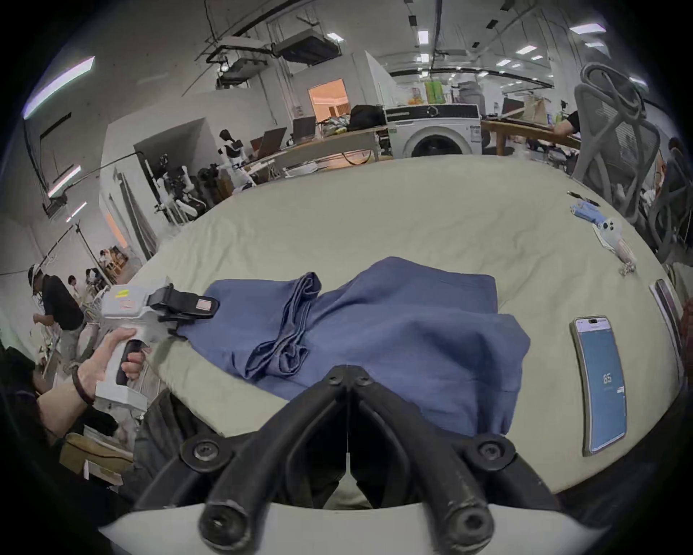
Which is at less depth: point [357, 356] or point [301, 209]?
point [357, 356]
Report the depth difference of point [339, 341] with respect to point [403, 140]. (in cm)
-87.8
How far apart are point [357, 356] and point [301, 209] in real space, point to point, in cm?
48.6
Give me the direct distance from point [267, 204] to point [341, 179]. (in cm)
29.8
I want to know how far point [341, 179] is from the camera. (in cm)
73.0
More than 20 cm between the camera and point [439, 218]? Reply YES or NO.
YES
